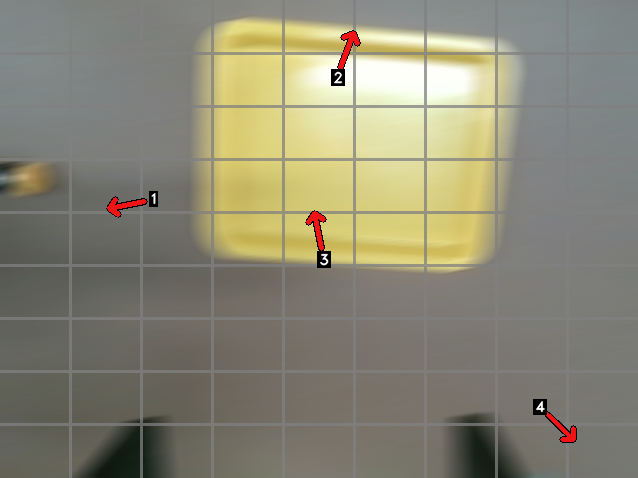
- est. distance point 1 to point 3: 9.8 in
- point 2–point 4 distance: 23.8 in
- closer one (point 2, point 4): point 2
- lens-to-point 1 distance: 24.5 in
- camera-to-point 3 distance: 24.2 in
